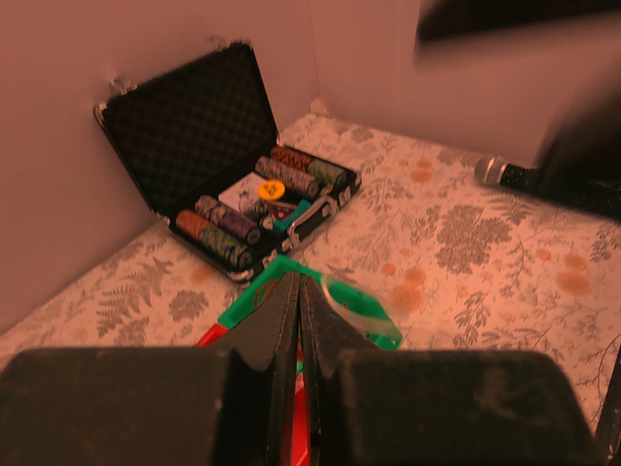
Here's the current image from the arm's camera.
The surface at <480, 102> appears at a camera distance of 71 centimeters.
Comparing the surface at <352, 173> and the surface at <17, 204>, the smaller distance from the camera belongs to the surface at <17, 204>.
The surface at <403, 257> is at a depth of 57 centimeters.
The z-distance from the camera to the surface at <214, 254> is 59 centimeters.
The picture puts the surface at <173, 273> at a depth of 62 centimeters.
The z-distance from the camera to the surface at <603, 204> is 56 centimeters.
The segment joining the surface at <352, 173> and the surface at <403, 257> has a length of 19 centimeters.
